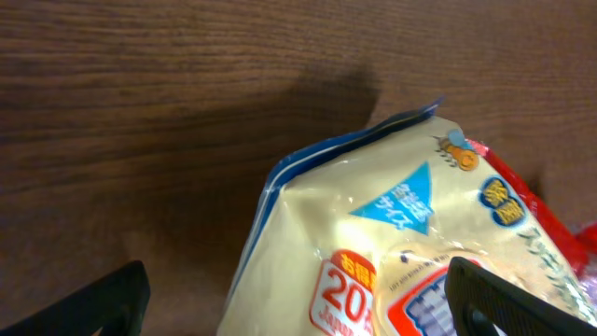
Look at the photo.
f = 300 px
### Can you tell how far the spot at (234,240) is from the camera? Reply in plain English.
The distance between the lens and the spot at (234,240) is 4.8 inches.

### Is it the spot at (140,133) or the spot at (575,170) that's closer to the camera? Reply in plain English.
In this photo, of the spot at (140,133) and the spot at (575,170), the one closer to the camera is the spot at (140,133).

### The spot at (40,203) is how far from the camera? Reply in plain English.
The camera sees the spot at (40,203) at a depth of 3.8 inches.

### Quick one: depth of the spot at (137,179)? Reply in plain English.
Looking through the camera, the spot at (137,179) is about 4.3 inches away.

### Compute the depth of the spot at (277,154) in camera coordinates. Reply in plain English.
The spot at (277,154) appears at a camera distance of 5.2 inches.

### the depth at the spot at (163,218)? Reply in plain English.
The distance between the lens and the spot at (163,218) is 4.4 inches.

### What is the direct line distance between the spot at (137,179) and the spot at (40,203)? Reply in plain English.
The 3D distance between the spot at (137,179) and the spot at (40,203) comes to 1.1 inches.

